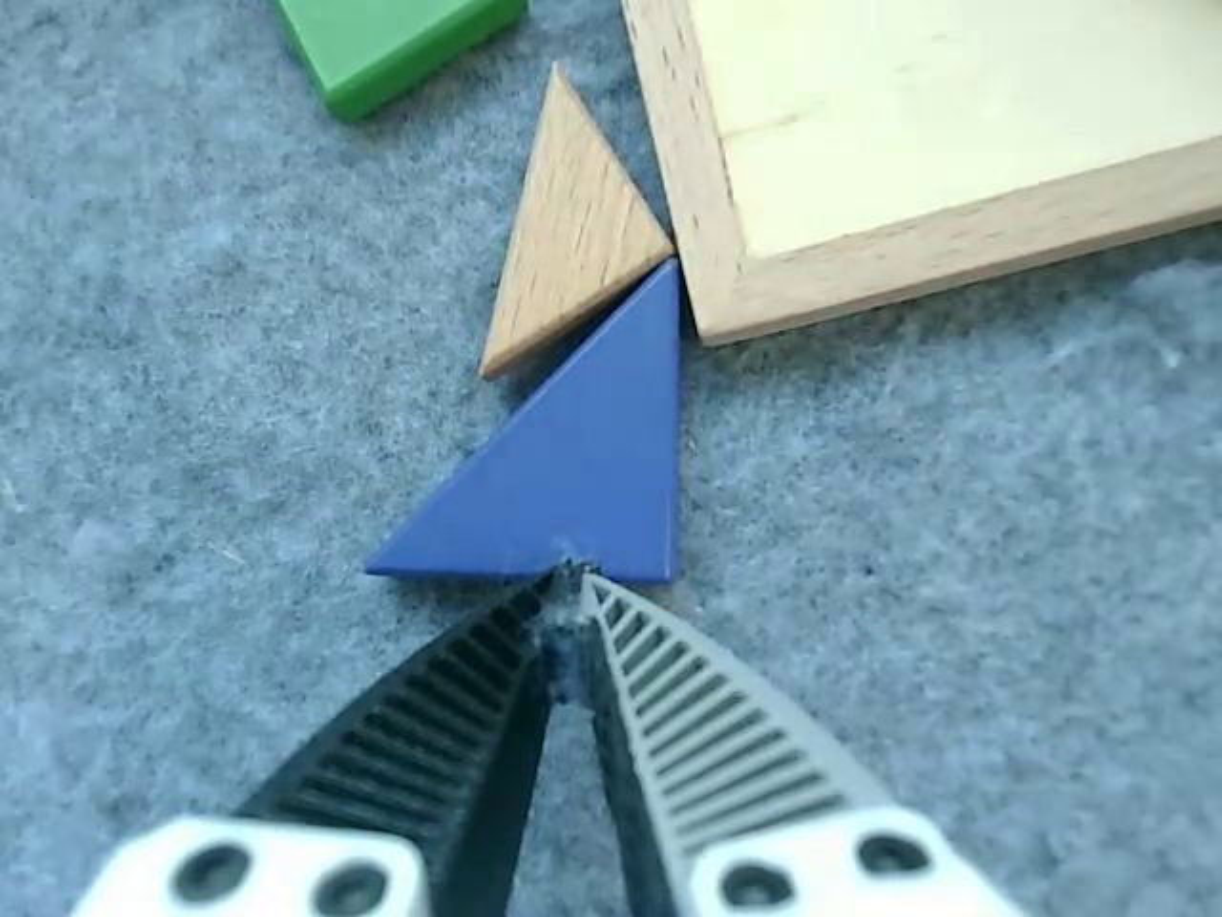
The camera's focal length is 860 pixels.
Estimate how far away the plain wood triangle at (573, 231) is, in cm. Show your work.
Real size ≈ 2.3 cm
Opposite edges: (516, 218), (670, 255)
Size in the image = √((670 − 516)² + (255 − 218)²) = 158 px
Distance = focal length × real size ÷ size in the image = 860 × 2.3 ÷ 158 = 12.5 cm
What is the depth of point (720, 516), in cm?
12.8
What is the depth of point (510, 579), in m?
0.123
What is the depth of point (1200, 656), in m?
0.117
